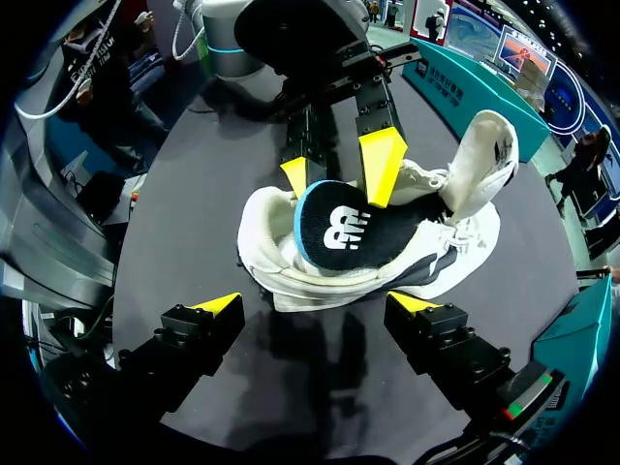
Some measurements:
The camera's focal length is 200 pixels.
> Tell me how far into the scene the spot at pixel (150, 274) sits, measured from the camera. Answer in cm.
about 20 cm
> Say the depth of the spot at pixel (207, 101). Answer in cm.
about 39 cm
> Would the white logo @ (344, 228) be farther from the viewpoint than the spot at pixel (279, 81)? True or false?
false
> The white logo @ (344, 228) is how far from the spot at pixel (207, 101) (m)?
about 0.50 m
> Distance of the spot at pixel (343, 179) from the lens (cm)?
about 26 cm
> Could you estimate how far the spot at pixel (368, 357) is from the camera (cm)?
about 16 cm
